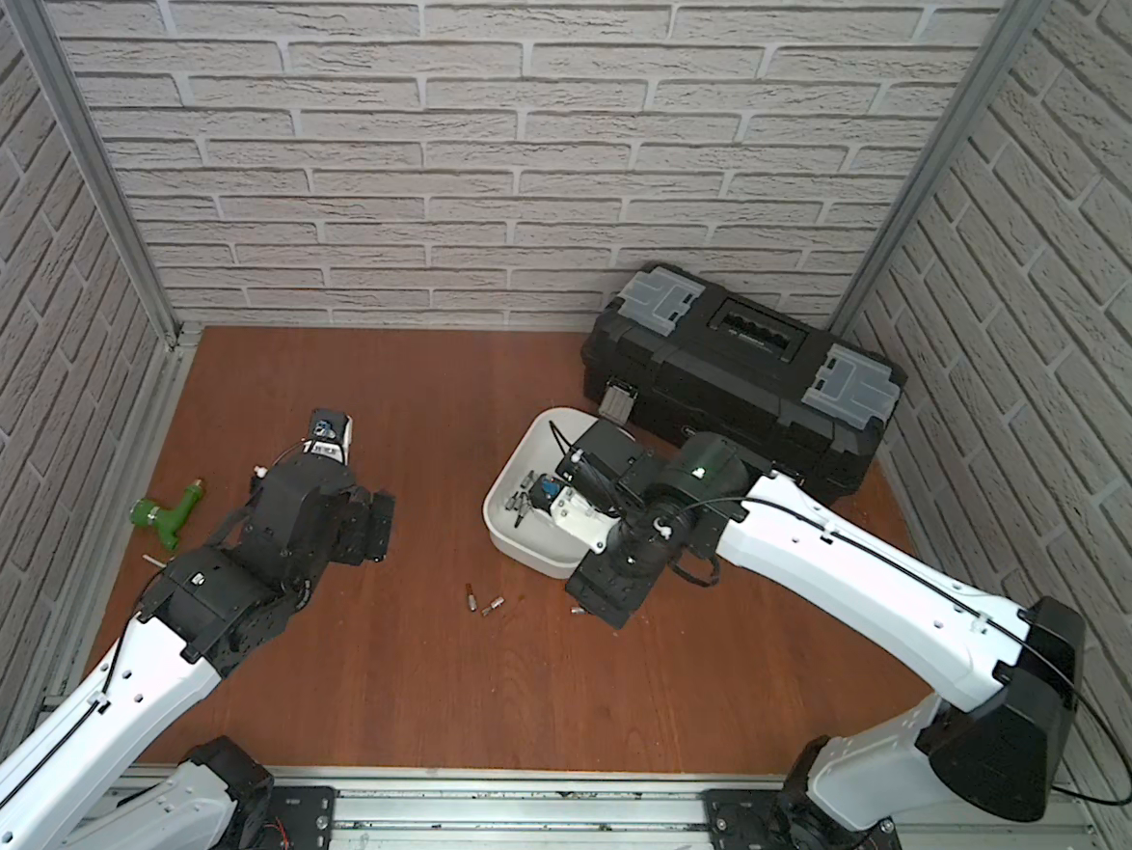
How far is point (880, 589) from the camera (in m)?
0.455
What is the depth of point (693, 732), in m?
0.819
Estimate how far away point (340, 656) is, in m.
0.875
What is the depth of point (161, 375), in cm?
122.0
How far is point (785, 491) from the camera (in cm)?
50.6
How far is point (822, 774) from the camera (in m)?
0.631
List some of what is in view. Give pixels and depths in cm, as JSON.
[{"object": "green toy drill", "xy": [168, 520], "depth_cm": 97.1}, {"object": "black plastic toolbox", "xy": [824, 406], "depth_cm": 90.1}]
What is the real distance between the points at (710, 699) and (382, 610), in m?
0.419
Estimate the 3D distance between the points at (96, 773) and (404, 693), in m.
0.461
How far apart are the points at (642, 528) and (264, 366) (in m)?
0.802
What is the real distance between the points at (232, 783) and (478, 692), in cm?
30.6
